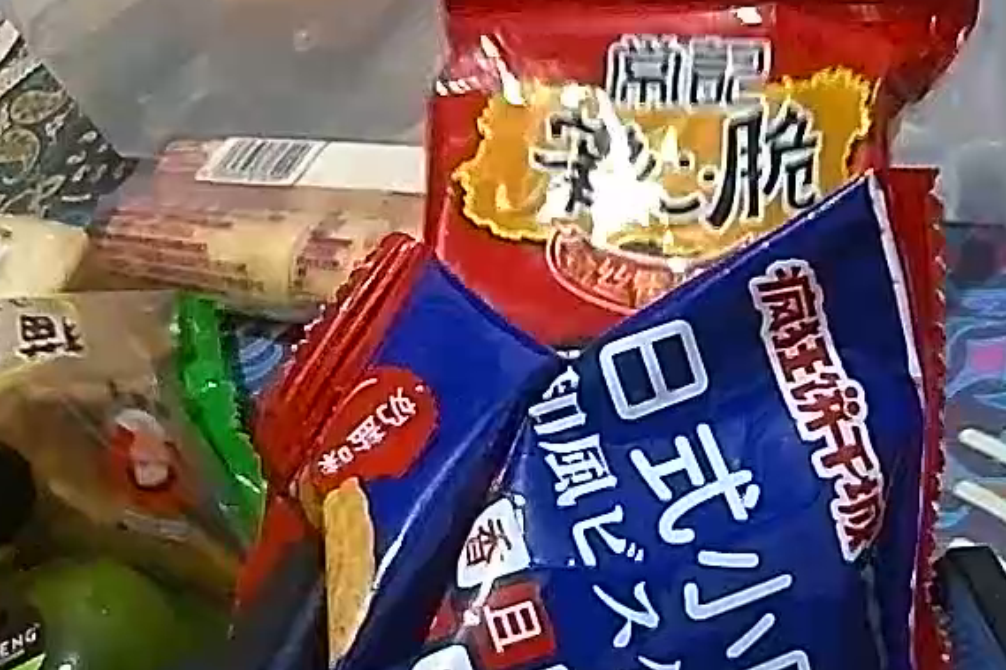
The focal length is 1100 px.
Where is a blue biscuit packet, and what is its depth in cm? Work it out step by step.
Position in the image: (658, 663)
Endpoints: (378, 589), (928, 541)
Span in the image = √((928 − 378)² + (589 − 541)²) = 552 px
Real span ≈ 5.5 cm
Depth = focal length × real span ÷ span in the image = 1100 × 5.5 ÷ 552 = 11.0 cm
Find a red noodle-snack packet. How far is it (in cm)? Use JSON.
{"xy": [628, 121], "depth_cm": 16.6}
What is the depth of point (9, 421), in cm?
15.1
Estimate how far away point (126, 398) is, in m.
0.17
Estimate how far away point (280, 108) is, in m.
0.24
